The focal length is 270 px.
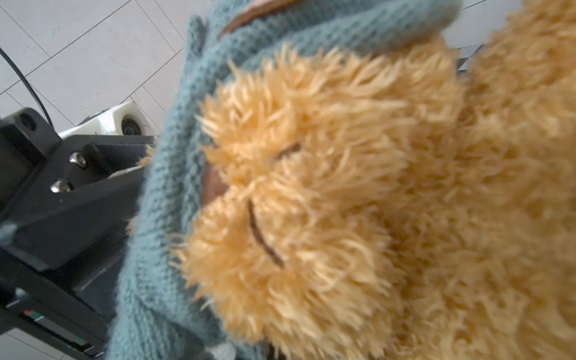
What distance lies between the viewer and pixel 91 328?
0.10m

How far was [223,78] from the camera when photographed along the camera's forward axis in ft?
0.20

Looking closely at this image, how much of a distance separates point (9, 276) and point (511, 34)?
0.16 metres

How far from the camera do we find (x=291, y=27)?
5.7 centimetres

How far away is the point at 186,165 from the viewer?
0.06 m

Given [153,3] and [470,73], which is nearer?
[470,73]

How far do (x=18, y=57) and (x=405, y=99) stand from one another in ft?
2.23

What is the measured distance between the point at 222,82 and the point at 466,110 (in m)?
0.06

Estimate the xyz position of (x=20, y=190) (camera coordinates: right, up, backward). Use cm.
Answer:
(-10.3, -0.4, -9.3)

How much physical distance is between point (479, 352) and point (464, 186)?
35 millimetres

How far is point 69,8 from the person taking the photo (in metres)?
0.50

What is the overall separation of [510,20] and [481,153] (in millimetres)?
32

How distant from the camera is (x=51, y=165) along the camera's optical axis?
10.6 cm

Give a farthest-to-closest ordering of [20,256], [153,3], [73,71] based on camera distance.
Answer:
[153,3] > [73,71] > [20,256]

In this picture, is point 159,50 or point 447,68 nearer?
point 447,68

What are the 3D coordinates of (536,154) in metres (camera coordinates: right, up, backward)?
(0.050, 0.005, -0.063)

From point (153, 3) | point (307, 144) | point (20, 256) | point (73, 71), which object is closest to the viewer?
point (307, 144)

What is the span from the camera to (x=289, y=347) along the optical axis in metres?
0.06

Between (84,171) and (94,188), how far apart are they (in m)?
0.03

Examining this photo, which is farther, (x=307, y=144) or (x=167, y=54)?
(x=167, y=54)

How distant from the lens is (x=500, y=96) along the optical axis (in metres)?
0.07

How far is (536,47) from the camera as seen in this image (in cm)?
6.5

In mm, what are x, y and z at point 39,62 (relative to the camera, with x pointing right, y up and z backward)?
(-475, 209, -472)
